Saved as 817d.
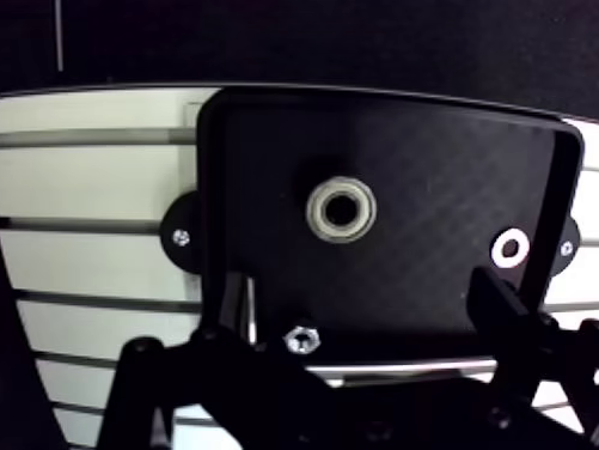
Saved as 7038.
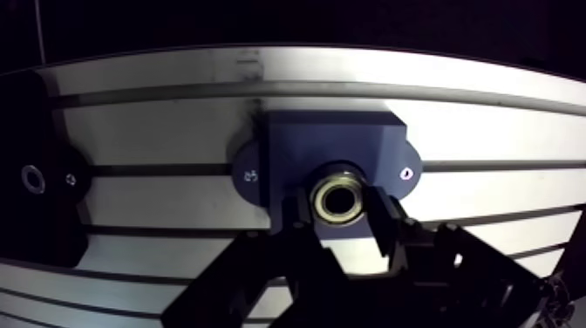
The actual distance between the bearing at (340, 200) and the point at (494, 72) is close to five inches.
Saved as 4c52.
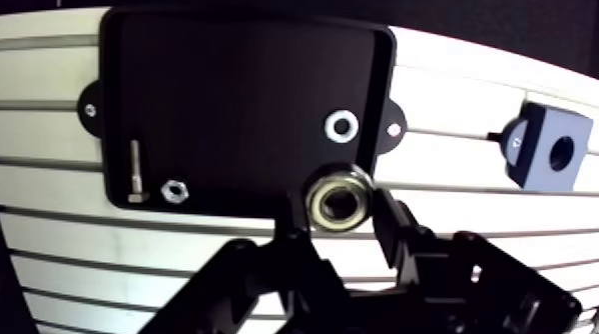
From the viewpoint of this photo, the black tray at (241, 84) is ten inches away.
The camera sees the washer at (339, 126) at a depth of eleven inches.
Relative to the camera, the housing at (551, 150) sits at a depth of twelve inches.
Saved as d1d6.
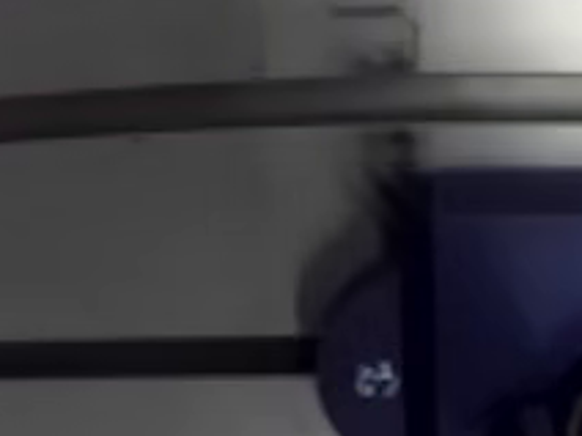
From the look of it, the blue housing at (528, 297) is seven inches from the camera.
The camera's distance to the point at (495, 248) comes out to six inches.
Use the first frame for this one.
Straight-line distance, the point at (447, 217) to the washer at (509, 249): two inches.
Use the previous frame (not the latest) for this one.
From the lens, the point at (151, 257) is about twelve inches away.
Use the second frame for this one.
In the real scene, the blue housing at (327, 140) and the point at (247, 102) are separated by two inches, point to point.
